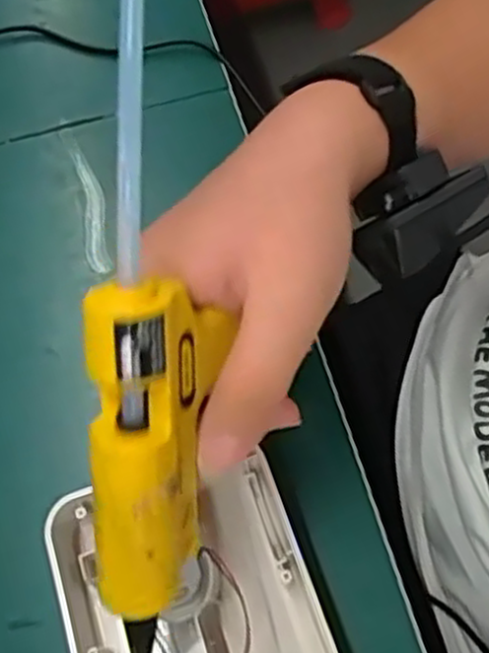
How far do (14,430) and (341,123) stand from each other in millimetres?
227

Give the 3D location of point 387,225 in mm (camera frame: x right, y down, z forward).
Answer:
(60, -43, 314)

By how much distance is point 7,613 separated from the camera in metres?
0.371

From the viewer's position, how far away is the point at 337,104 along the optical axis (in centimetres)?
31.1

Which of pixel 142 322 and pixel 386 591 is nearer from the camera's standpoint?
pixel 142 322

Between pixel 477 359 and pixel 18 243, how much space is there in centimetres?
27.1

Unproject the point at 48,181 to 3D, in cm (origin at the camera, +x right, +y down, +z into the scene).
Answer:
(-12.1, -9.0, 45.0)

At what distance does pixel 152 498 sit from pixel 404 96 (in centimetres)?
19.4

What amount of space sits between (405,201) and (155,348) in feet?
0.462

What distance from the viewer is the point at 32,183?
450mm

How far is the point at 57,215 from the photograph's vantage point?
0.441 metres

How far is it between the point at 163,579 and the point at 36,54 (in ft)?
1.213

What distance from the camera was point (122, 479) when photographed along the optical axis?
26.0 cm

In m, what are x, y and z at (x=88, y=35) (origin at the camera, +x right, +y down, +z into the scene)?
(-0.111, -0.206, 0.499)

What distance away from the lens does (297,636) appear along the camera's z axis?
34.7 centimetres

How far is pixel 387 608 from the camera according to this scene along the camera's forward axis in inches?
13.49

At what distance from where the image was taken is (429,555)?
0.449 metres

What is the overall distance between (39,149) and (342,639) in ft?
1.053

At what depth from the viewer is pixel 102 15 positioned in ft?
1.669
